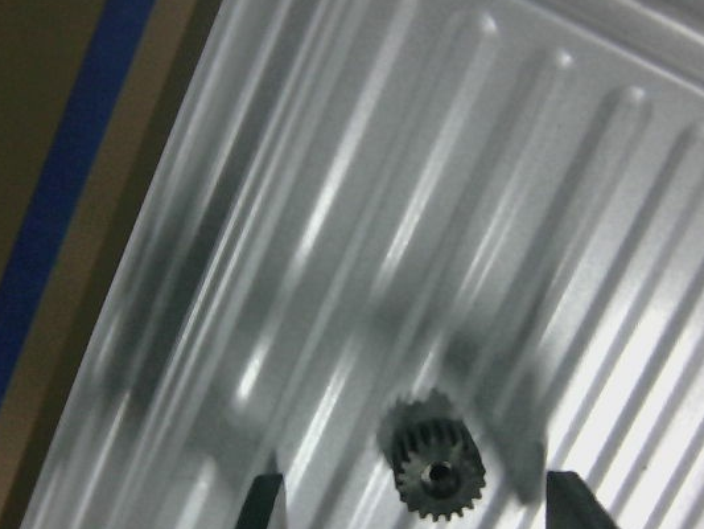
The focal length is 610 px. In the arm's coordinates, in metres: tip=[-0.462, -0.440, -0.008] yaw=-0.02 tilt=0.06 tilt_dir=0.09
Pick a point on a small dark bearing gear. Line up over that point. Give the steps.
Small dark bearing gear: pixel (435, 468)
Where the gripper would land: (413, 501)
Gap right in the image ≈ 0.005 m
Gap up in the image ≈ 0.012 m
Image right, in the arm's axes = (cos(yaw), sin(yaw)) = (cos(-0.02), sin(-0.02)) = (1.000, -0.020)
Image up, in the arm's axes = (-sin(yaw), cos(yaw)) = (0.020, 1.000)
Move = gap right × image right + gap up × image up = 0.005 × (1.000, -0.020) + 0.012 × (0.020, 1.000) = (0.005, 0.012) m
Goal = tip + move = (-0.462, -0.440) + (0.005, 0.012) = (-0.457, -0.428) m
Distance to move = √(0.005² + 0.012²) = 0.013 m
Already lined up (within 0.02 m)? 0.013 < 0.02, so yes
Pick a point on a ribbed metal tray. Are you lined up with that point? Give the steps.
Ribbed metal tray: pixel (498, 201)
Where the gripper would land: (413, 501)
Gap right in the image ≈ 0.021 m
Gap up in the image ≈ 0.076 m
Image right, in the arm's axes = (cos(yaw), sin(yaw)) = (cos(-0.02), sin(-0.02)) = (1.000, -0.020)
Image up, in the arm's axes = (-sin(yaw), cos(yaw)) = (0.020, 1.000)
Move = gap right × image right + gap up × image up = 0.021 × (1.000, -0.020) + 0.076 × (0.020, 1.000) = (0.023, 0.076) m
Goal = tip + move = (-0.462, -0.440) + (0.023, 0.076) = (-0.439, -0.364) m
Distance to move = √(0.023² + 0.076²) = 0.079 m
Lined up (within 0.02 m)? 0.079 ≥ 0.02, so no
